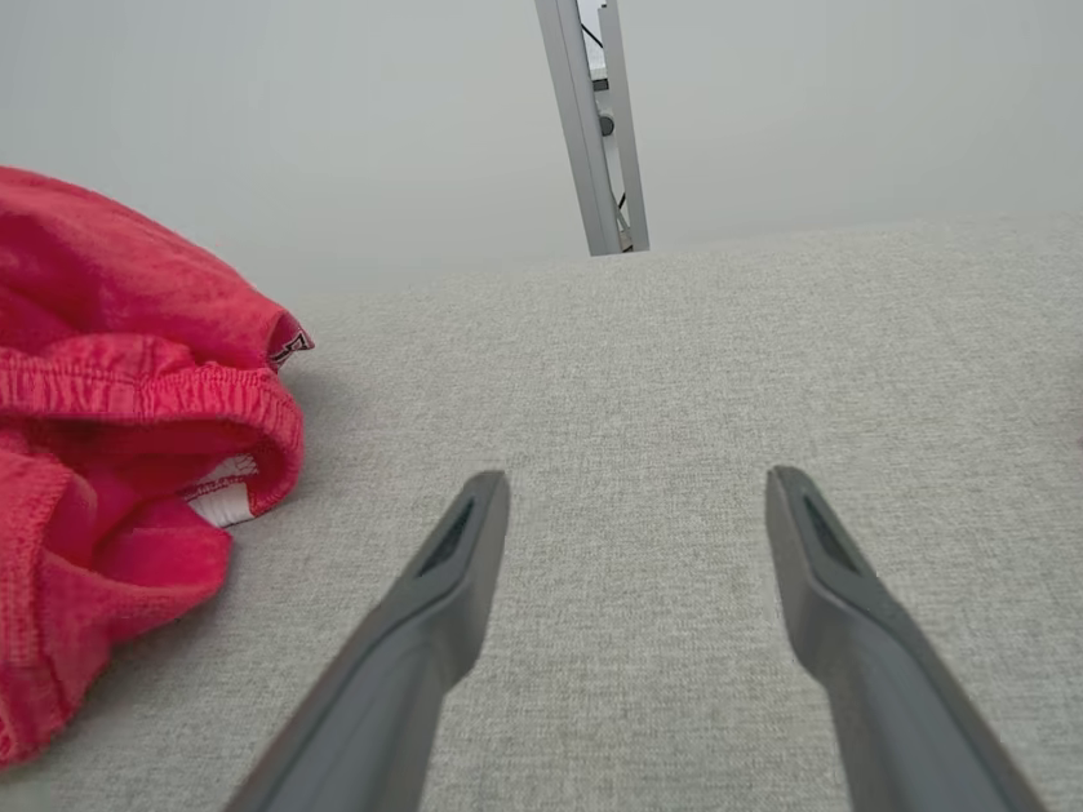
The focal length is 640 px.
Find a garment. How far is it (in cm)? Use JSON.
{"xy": [52, 417], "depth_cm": 17.7}
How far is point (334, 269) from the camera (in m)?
0.676
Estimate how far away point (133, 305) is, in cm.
20.2
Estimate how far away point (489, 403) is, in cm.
26.1
